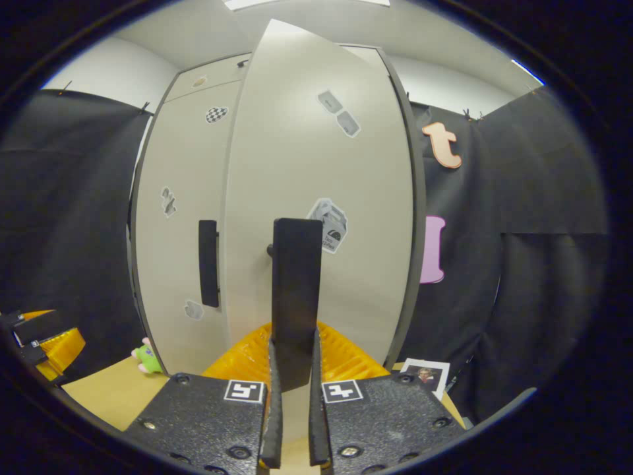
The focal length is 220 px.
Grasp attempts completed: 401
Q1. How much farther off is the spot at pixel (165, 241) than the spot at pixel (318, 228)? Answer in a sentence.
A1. The extra depth of the spot at pixel (165, 241) over the spot at pixel (318, 228) is 20.2 cm.

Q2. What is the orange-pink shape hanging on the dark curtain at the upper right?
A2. A letter t

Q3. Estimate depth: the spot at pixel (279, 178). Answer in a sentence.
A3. The distance between the lens and the spot at pixel (279, 178) is 29.0 cm.

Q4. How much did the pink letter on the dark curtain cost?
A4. I can't tell the price of the pink letter from the photo.

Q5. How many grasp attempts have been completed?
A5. 401 grasp attempts

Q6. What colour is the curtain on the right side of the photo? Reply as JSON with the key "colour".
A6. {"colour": "black"}

